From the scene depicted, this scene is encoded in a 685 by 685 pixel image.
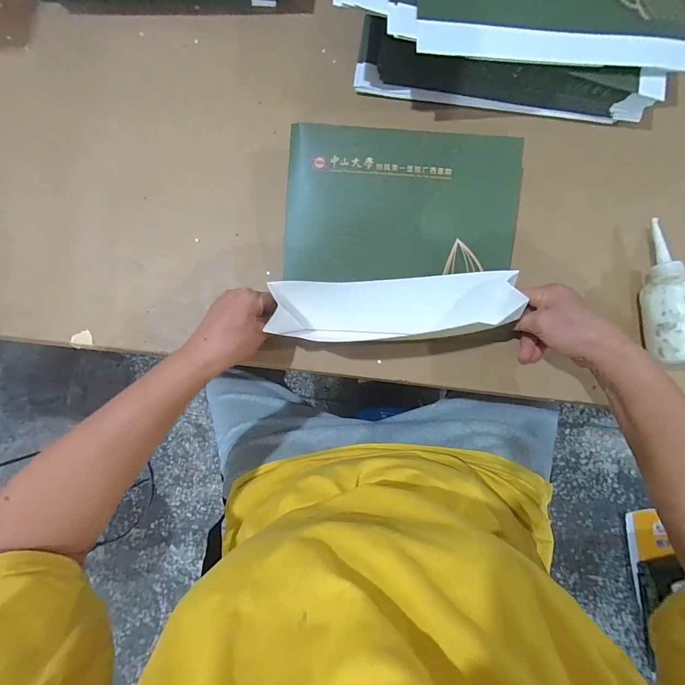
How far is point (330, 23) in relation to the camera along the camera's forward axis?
45.1cm

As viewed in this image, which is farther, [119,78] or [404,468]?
[119,78]

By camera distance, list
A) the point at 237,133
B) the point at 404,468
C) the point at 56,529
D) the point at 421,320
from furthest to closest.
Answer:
1. the point at 237,133
2. the point at 421,320
3. the point at 404,468
4. the point at 56,529

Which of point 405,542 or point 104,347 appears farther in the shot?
point 104,347

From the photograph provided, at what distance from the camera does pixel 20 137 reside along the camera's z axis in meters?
0.436

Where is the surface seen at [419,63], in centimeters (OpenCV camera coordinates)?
(9.2, -33.4, 41.2)

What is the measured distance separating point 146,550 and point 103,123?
1148 millimetres

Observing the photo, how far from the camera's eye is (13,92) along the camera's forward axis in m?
0.458

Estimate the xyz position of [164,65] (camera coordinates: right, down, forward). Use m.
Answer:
(-0.234, -0.364, 0.453)

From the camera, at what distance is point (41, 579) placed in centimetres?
23.2

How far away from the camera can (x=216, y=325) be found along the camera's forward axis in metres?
0.336

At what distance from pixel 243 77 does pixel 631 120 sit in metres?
0.489

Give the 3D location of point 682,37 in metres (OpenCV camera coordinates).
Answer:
(0.384, -0.344, 0.389)

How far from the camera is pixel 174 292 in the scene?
43.8 centimetres

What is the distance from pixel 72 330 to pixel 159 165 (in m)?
0.235

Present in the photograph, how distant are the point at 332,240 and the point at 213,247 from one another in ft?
0.507

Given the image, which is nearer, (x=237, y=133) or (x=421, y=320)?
(x=421, y=320)

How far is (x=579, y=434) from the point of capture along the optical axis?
41.94 inches

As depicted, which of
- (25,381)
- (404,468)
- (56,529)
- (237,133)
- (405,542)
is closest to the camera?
(405,542)

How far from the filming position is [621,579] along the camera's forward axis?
1034 millimetres

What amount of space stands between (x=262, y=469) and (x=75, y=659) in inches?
10.30

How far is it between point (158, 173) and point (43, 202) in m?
0.139

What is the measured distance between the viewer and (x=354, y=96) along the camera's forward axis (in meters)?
0.444
